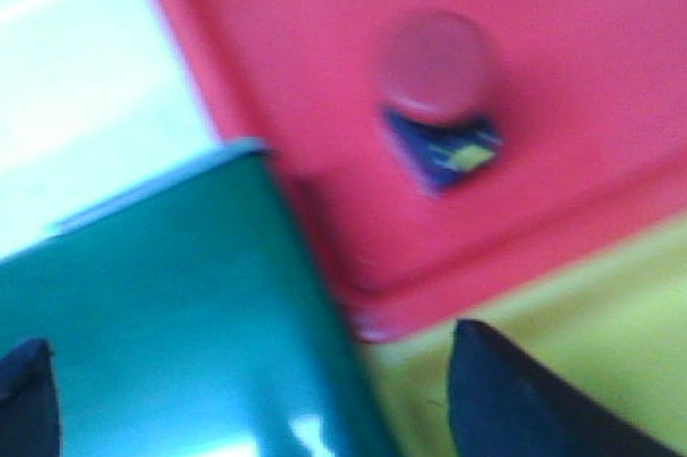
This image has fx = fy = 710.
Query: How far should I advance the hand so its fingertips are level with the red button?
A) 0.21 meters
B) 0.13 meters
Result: B)
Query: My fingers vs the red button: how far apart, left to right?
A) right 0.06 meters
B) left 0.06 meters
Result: A)
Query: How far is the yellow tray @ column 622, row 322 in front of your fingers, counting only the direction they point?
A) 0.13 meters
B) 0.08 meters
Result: A)
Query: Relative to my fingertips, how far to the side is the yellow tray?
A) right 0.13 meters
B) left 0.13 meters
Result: A)
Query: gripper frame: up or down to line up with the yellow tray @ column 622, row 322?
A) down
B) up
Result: A)
